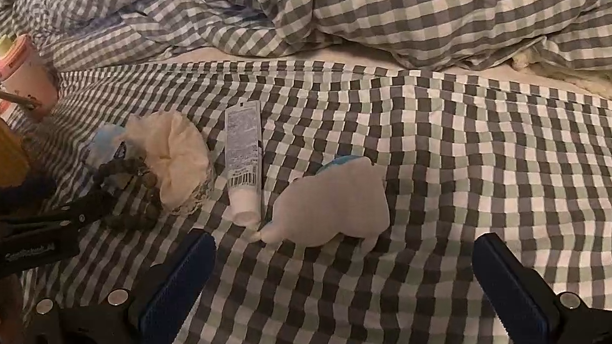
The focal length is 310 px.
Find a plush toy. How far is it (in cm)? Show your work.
Pixel: (344, 199)
Edges: (277, 197), (388, 206)
Size in the image = sqrt((388 - 277)^2 + (206 - 197)^2) = 111 px
Physical size: about 6.2 cm
Distance from the camera = focal length * physical size / size in the image = 310 * 6.2 / 111 = 17.3 cm
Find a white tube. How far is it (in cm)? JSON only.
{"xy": [241, 120], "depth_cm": 24.4}
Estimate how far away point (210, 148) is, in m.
0.23
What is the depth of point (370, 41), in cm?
23.5
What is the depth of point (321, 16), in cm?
23.0
